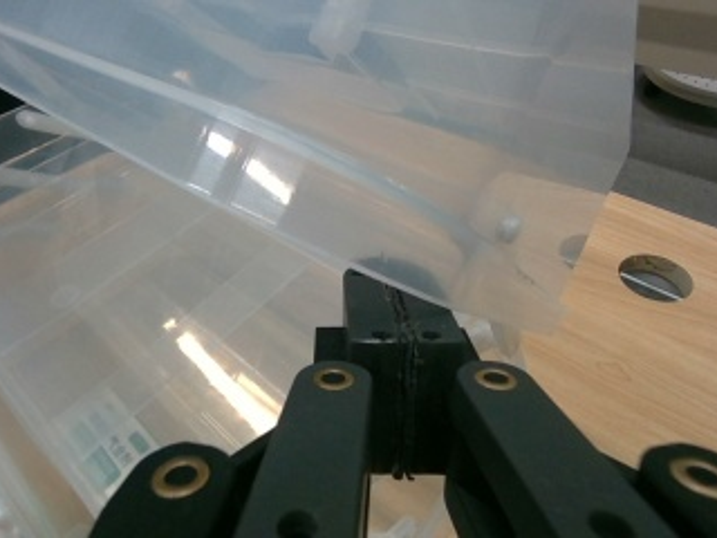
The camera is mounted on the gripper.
1. For this photo, is the spot at pixel x=641, y=438 or the spot at pixel x=706, y=137 closer to the camera? Tell me briefly.
The spot at pixel x=641, y=438 is closest.
2. How far away from the viewer does the spot at pixel x=408, y=330 sit? Tell me briefly.
Roughly 9 cm.
3. Now determine: the spot at pixel x=608, y=332 or the spot at pixel x=691, y=144, which is farther from the camera? Tell me briefly.
The spot at pixel x=691, y=144, I'd say.
4. please estimate depth for the spot at pixel x=386, y=397
Tell me briefly.
8 cm.
